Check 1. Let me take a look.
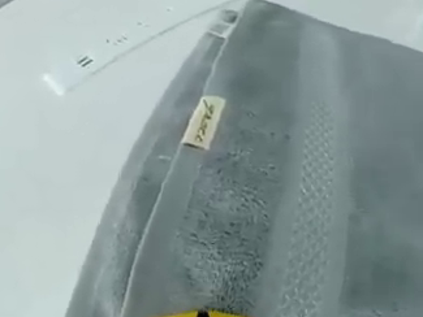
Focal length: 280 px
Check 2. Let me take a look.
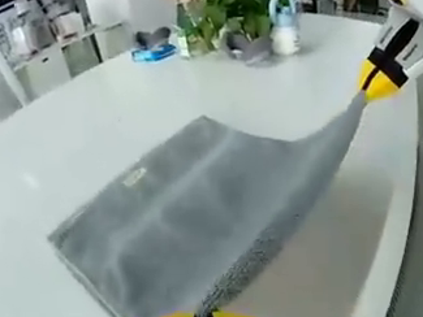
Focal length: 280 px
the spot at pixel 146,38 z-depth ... 100 centimetres
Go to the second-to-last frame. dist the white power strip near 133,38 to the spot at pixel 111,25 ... 6 centimetres
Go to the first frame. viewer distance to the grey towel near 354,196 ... 14 centimetres
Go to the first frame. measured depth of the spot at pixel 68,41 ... 28 centimetres
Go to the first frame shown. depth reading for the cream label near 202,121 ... 18 centimetres
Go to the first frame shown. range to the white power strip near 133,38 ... 26 centimetres
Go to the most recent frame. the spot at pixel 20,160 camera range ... 55 centimetres
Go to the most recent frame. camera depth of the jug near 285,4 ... 76 centimetres
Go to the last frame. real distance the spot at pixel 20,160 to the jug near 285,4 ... 88 centimetres
